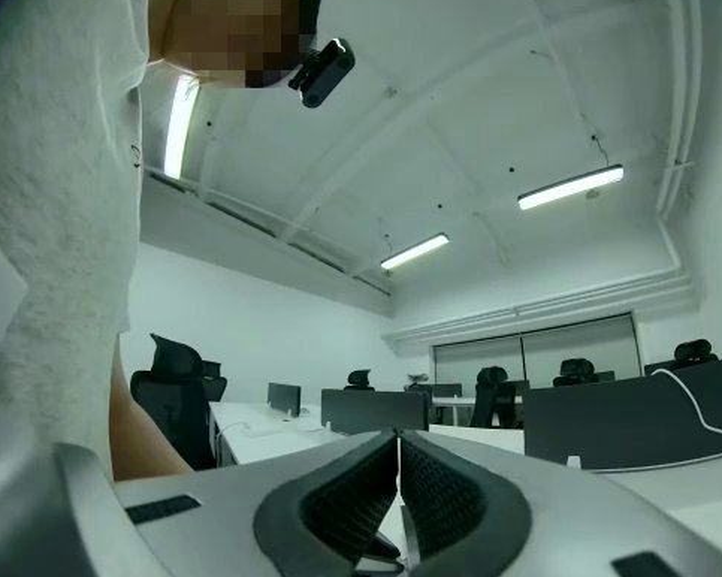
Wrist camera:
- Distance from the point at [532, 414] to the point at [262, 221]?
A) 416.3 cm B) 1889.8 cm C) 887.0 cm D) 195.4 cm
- A
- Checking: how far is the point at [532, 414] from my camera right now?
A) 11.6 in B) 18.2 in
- B
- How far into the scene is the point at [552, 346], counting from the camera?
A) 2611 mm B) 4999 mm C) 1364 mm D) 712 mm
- A
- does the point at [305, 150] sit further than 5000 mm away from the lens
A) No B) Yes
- A
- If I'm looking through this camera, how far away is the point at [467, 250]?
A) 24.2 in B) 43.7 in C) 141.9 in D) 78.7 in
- C
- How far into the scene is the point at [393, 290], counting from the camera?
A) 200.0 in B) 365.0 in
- A
